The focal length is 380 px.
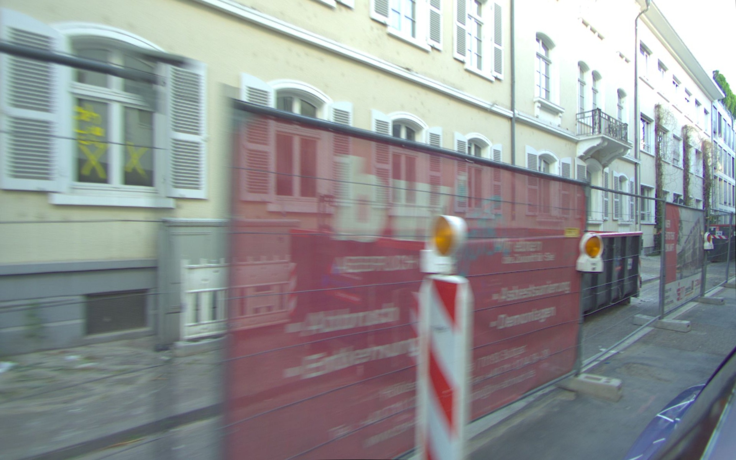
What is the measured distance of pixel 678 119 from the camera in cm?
2575

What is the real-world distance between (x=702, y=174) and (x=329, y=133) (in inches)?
1574

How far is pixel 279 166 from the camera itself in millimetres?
1720

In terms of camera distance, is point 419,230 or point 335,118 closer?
point 335,118

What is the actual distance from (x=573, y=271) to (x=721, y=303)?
685cm

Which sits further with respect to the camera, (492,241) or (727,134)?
(727,134)

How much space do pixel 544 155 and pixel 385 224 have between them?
43.5 ft

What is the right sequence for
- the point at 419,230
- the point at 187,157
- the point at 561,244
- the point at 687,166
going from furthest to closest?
the point at 687,166, the point at 561,244, the point at 419,230, the point at 187,157

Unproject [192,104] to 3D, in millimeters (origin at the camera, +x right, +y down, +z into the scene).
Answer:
(-622, -424, 1385)

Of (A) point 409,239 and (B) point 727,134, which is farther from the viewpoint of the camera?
(B) point 727,134

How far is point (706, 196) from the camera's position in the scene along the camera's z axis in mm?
31613

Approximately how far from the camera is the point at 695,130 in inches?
1147

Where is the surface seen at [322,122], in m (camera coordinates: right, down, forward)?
(-0.18, -0.43, 1.66)

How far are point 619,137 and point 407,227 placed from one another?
54.3ft

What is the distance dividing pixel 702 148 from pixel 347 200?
41.4m

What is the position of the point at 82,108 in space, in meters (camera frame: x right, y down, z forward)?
(-3.75, -1.51, 5.10)

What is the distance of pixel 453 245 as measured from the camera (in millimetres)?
2444

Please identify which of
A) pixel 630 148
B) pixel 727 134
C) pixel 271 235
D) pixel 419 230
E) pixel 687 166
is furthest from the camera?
pixel 727 134

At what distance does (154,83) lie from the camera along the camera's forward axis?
1307 millimetres

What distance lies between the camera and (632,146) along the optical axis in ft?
62.0

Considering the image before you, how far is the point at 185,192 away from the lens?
1374 mm

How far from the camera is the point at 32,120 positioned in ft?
15.0

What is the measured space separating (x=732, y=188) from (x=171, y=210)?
55930 millimetres
